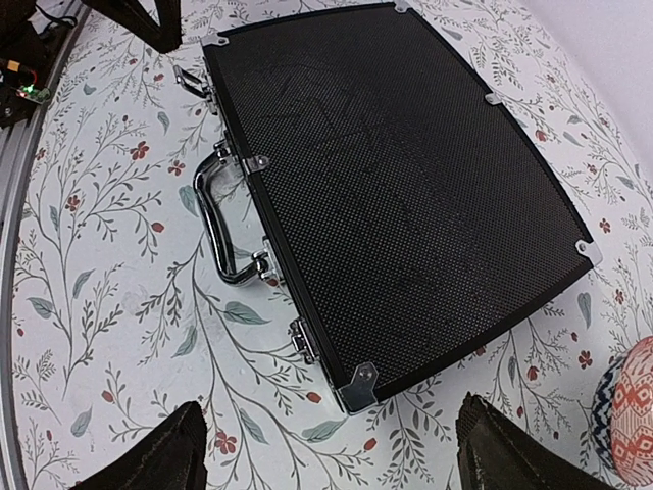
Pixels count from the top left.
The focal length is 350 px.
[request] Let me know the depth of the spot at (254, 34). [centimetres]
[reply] 24.7
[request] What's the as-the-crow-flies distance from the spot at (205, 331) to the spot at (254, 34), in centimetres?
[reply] 23.5
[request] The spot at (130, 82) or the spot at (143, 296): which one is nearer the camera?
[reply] spot at (143, 296)
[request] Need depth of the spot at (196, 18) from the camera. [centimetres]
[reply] 34.9
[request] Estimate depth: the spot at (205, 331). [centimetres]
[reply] 22.1
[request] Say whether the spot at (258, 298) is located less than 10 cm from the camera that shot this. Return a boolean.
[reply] False
